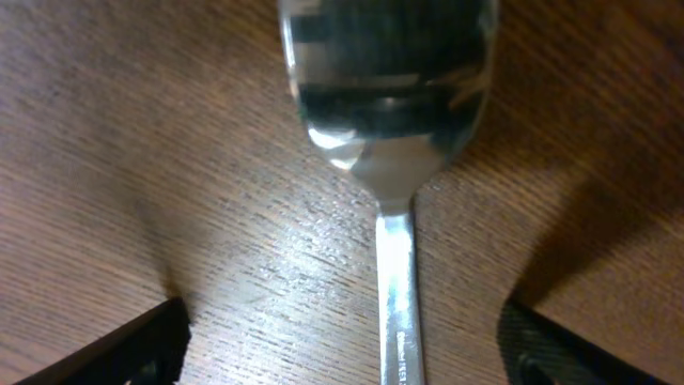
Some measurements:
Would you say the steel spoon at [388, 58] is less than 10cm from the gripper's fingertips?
yes
